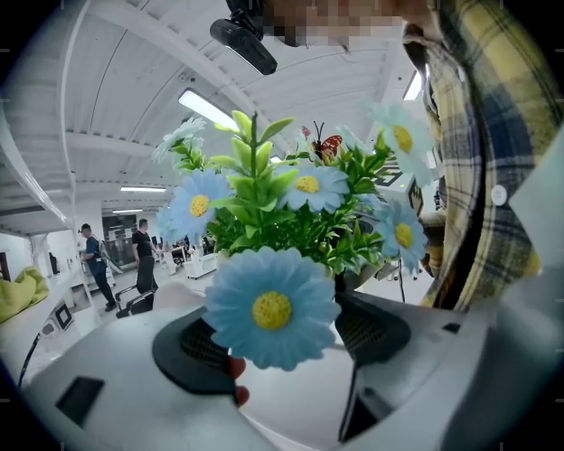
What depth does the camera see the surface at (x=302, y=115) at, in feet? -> roughly 7.1 ft
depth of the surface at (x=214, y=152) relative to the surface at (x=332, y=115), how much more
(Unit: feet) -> roughly 2.4 ft
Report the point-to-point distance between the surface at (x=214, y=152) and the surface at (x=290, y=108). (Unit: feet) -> roughly 6.6 ft
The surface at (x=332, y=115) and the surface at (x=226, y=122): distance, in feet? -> roughly 6.5 ft
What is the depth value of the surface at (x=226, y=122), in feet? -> roughly 5.5 ft
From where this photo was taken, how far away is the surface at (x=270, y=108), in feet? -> roughly 6.3 ft
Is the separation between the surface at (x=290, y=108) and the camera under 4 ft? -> no
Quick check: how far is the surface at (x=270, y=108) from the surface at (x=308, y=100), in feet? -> roughly 2.2 ft
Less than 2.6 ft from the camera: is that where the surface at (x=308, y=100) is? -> no
